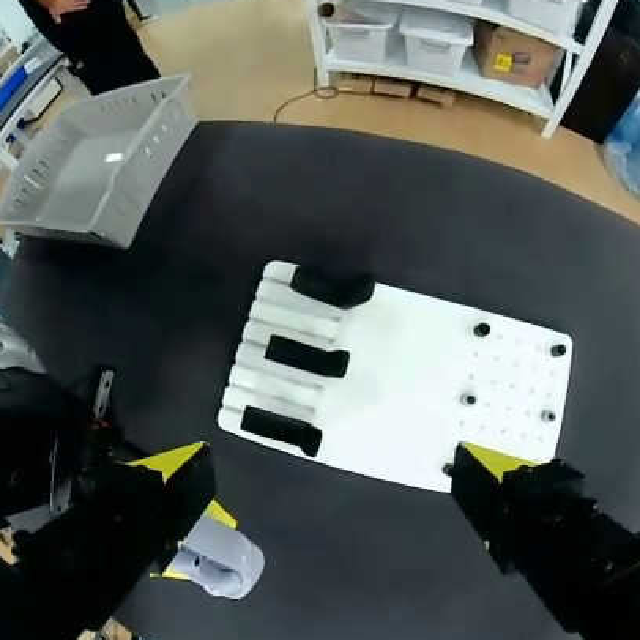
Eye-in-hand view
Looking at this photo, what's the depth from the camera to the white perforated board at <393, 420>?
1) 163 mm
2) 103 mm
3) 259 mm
3
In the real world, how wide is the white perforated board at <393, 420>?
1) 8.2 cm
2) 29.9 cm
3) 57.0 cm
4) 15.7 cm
4
